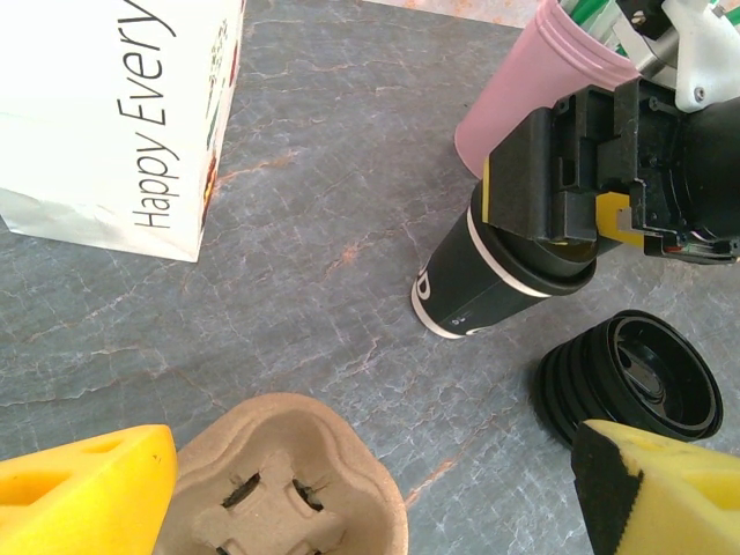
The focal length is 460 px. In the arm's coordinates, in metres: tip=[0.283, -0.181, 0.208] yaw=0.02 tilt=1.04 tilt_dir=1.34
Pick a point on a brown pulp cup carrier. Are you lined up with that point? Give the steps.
Brown pulp cup carrier: pixel (279, 480)
Spot straight below the gripper: (249, 507)
Gap right in the image ≈ 0.013 m
Gap up in the image ≈ 0.013 m
Image right, in the arm's axes = (cos(yaw), sin(yaw)) = (cos(0.02), sin(0.02)) = (1.000, 0.020)
Image up, in the arm's axes = (-sin(yaw), cos(yaw)) = (-0.020, 1.000)
Move = gap right × image right + gap up × image up = 0.013 × (1.000, 0.020) + 0.013 × (-0.020, 1.000) = (0.013, 0.013) m
New position = tip + move = (0.283, -0.181) + (0.013, 0.013) = (0.296, -0.168) m
Distance to move = √(0.013² + 0.013²) = 0.018 m
Lined up (within 0.02 m)? 0.018 < 0.02, so yes
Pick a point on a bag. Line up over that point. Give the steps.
Bag: pixel (117, 91)
Spot straight below the gripper: (249, 507)
Gap right in the image ≈ -0.089 m
Gap up in the image ≈ 0.147 m
Image right, in the arm's axes = (cos(yaw), sin(yaw)) = (cos(0.02), sin(0.02)) = (1.000, 0.020)
Image up, in the arm's axes = (-sin(yaw), cos(yaw)) = (-0.020, 1.000)
Move = gap right × image right + gap up × image up = -0.089 × (1.000, 0.020) + 0.147 × (-0.020, 1.000) = (-0.092, 0.145) m
New position = tip + move = (0.283, -0.181) + (-0.092, 0.145) = (0.191, -0.036) m
Distance to move = √((-0.092)² + 0.145²) = 0.172 m
Lined up before moving (within 0.02 m)? 0.172 ≥ 0.02, so no
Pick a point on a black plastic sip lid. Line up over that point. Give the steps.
Black plastic sip lid: pixel (633, 372)
Spot straight below the gripper: (249, 507)
Gap right in the image ≈ 0.239 m
Gap up in the image ≈ 0.082 m
Image right, in the arm's axes = (cos(yaw), sin(yaw)) = (cos(0.02), sin(0.02)) = (1.000, 0.020)
Image up, in the arm's axes = (-sin(yaw), cos(yaw)) = (-0.020, 1.000)
Move = gap right × image right + gap up × image up = 0.239 × (1.000, 0.020) + 0.082 × (-0.020, 1.000) = (0.237, 0.087) m
New position = tip + move = (0.283, -0.181) + (0.237, 0.087) = (0.520, -0.094) m
Distance to move = √(0.237² + 0.087²) = 0.252 m
Lined up before moving (within 0.02 m)? 0.252 ≥ 0.02, so no
